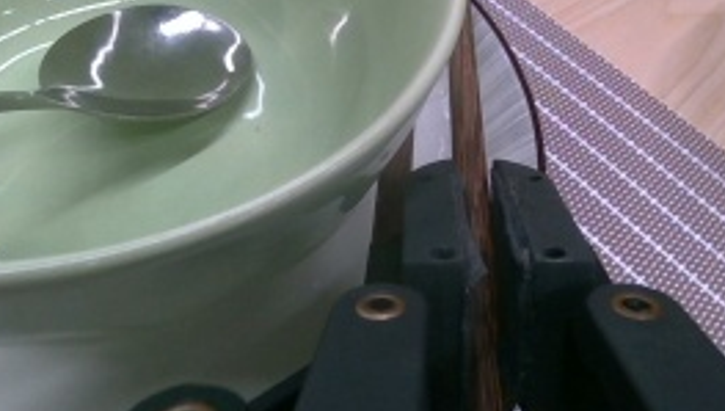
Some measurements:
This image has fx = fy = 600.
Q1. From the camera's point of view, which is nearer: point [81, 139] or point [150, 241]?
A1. point [150, 241]

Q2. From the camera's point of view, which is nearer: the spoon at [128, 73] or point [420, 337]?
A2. point [420, 337]

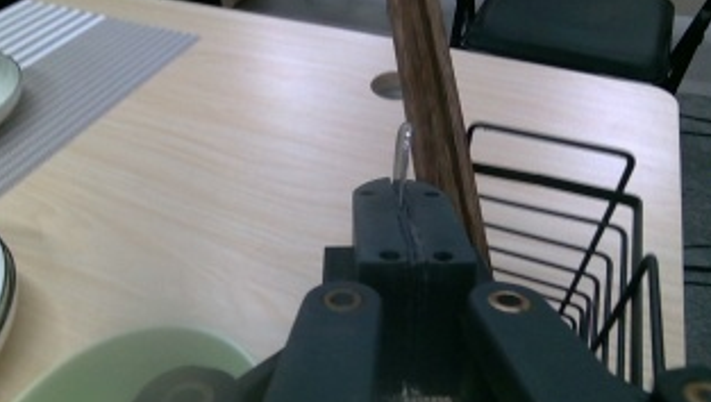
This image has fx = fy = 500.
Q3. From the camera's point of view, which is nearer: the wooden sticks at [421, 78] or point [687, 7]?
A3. wooden sticks at [421, 78]

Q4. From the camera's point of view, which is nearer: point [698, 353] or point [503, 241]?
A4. point [503, 241]

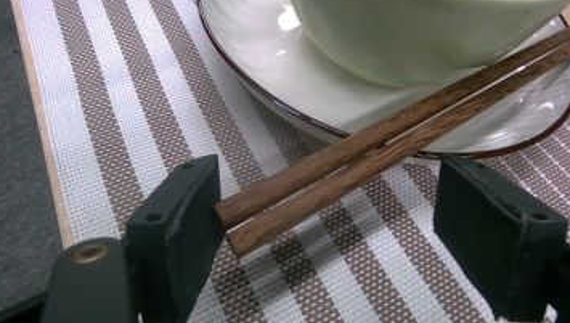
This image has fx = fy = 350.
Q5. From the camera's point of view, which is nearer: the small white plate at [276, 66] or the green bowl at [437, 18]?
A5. green bowl

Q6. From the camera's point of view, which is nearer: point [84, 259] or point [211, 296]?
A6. point [84, 259]

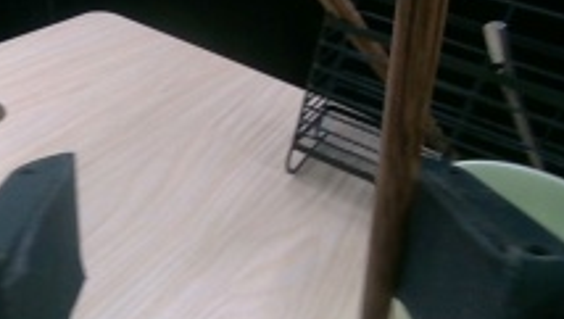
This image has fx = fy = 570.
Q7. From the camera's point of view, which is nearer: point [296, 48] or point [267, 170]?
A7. point [267, 170]

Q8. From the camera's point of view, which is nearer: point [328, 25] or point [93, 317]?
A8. point [93, 317]

